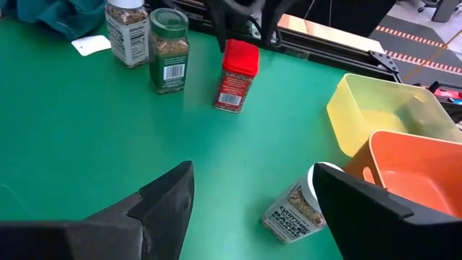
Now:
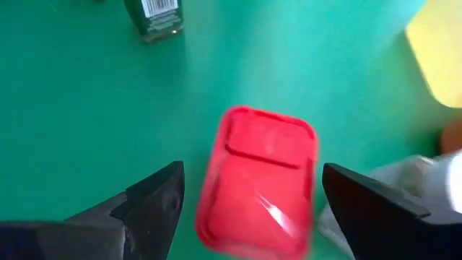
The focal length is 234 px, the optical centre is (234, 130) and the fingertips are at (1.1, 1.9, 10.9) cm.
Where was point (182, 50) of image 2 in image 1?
[181, 102]
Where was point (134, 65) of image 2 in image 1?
[149, 107]
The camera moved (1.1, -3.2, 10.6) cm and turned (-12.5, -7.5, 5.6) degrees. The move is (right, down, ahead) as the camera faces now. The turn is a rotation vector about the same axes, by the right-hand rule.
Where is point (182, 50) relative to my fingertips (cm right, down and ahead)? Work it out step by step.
In image 1: (181, 102)
Lens distortion: small
With the camera's turn undone = (181, 102) rotated by (12.5, 7.5, -5.6) degrees = (206, 53)
Shift in x = 206 - 182 = 24 px
Pixels from centre = 206 - 234 = -28 px
Depth = (focal length * move right - pixels from centre * move ahead) / shift = (234 * 1.1 - (-28) * 10.6) / 24 = (257.4 - (-296.8)) / 24 = 554.2 / 24 = 23.1 cm
Right of the camera = (x - centre x) * depth / focal length = (182 - 234) * 23.1 / 234 = -5.1 cm
Down from the camera = (y - centre y) * depth / focal length = (50 - 130) * 23.1 / 234 = -7.9 cm
From the fingertips = (right, down, depth) - fingertips = (-5.1, -7.9, 23.1) - (1.1, 1.9, 10.9) = (-6.2, -9.8, 12.2) cm
Between the fingers? no
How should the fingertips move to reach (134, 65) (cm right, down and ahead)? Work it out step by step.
In image 1: (149, 107)
Lens distortion: small
With the camera's turn undone = (149, 107) rotated by (12.5, 7.5, -5.6) degrees = (175, 63)
Shift in x = 175 - 134 = 41 px
Pixels from centre = 175 - 234 = -59 px
Depth = (focal length * move right - pixels from centre * move ahead) / shift = (234 * 1.1 - (-59) * 10.6) / 41 = (257.4 - (-625.4)) / 41 = 882.8 / 41 = 21.5 cm
Right of the camera = (x - centre x) * depth / focal length = (134 - 234) * 21.5 / 234 = -9.2 cm
Down from the camera = (y - centre y) * depth / focal length = (65 - 130) * 21.5 / 234 = -6.0 cm
From the fingertips = (right, down, depth) - fingertips = (-9.2, -6.0, 21.5) - (1.1, 1.9, 10.9) = (-10.3, -7.9, 10.6) cm
Between the fingers? no
